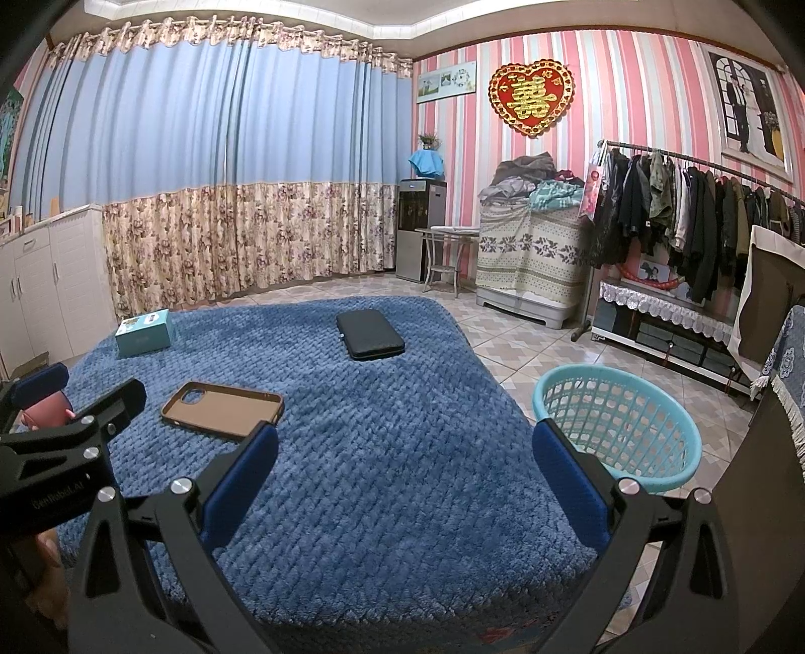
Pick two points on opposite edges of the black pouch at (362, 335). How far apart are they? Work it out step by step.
Real size ~ 8.5 cm
Endpoints: (342, 339), (394, 329)
Size in the image = sqrt((394 - 342)**2 + (339 - 329)**2) = 53 px
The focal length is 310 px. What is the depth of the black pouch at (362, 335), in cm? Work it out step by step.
Depth = focal length * real size / size in the image = 310 * 8.5 / 53 = 49.7 cm
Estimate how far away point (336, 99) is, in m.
2.308
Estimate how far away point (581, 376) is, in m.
0.418
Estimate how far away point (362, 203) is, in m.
2.905
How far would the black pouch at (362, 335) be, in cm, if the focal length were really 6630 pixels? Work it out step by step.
Depth = focal length * real size / size in the image = 6630 * 8.5 / 53 = 1063.3 cm
